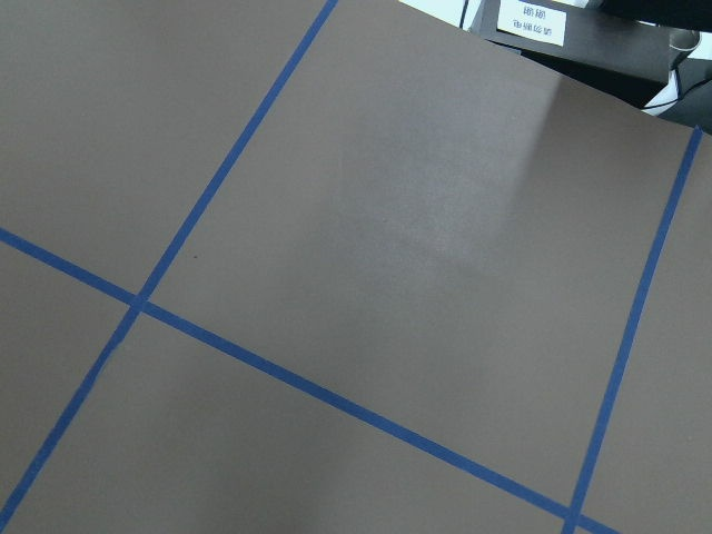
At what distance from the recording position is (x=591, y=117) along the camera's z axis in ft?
1.733

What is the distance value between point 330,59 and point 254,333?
286 millimetres

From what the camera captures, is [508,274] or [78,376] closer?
[78,376]

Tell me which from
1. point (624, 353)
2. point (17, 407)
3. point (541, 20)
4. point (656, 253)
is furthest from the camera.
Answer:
point (541, 20)

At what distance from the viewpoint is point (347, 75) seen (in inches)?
20.39

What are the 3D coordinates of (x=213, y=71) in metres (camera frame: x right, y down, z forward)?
(-0.142, -0.190, 0.506)

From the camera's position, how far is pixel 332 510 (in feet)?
1.326

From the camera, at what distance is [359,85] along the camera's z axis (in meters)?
0.516

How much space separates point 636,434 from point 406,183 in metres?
0.300

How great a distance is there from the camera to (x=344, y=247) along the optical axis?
0.466 m

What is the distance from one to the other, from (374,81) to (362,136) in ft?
0.209

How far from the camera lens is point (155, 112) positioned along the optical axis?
48.8cm

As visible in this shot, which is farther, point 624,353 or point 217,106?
point 217,106

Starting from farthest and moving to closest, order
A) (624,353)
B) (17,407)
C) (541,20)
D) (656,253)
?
(541,20)
(656,253)
(624,353)
(17,407)

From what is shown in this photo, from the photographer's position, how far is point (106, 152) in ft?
1.549

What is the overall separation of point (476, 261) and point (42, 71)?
450mm

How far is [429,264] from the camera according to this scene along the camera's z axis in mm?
469

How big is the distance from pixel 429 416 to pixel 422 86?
12.67 inches

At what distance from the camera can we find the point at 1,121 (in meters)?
0.472

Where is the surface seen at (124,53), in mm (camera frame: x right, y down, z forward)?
(-228, -207, 503)

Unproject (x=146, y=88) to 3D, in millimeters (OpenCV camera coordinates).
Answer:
(-203, -170, 494)

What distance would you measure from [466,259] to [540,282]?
0.071 meters

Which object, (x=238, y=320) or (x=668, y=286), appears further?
(x=668, y=286)
